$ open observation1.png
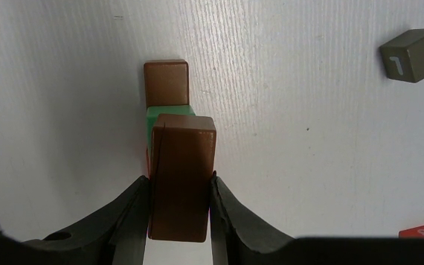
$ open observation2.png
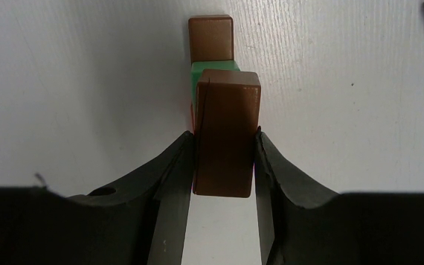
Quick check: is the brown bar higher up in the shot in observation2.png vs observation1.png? yes
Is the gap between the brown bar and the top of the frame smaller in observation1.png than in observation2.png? no
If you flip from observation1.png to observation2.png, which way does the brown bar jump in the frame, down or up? up
